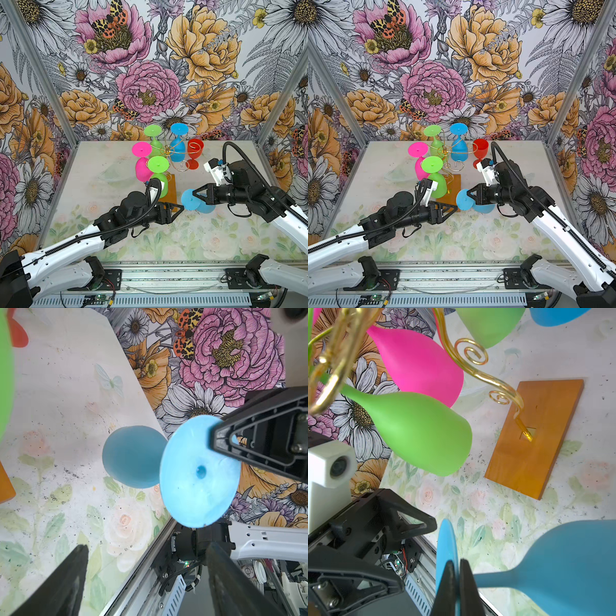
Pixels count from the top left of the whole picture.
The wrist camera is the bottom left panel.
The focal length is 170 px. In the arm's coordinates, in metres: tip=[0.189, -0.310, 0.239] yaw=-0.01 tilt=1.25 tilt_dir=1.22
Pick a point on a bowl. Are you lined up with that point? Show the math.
Bowl: pixel (132, 457)
Where the gripper would land if lowered vertically: (16, 580)
Gap right in the image ≈ 0.025 m
Gap up in the image ≈ 0.101 m
Image right, in the arm's axes = (cos(yaw), sin(yaw)) = (cos(-0.01), sin(-0.01)) = (1.000, -0.010)
Image up, in the arm's axes = (-sin(yaw), cos(yaw)) = (0.010, 1.000)
Move = gap right × image right + gap up × image up = 0.025 × (1.000, -0.010) + 0.101 × (0.010, 1.000) = (0.026, 0.101) m
Goal = tip + move = (0.189, -0.310) + (0.026, 0.101) = (0.215, -0.209) m
Distance to move = √(0.026² + 0.101²) = 0.104 m
Lined up (within 0.02 m)? 0.104 ≥ 0.02, so no
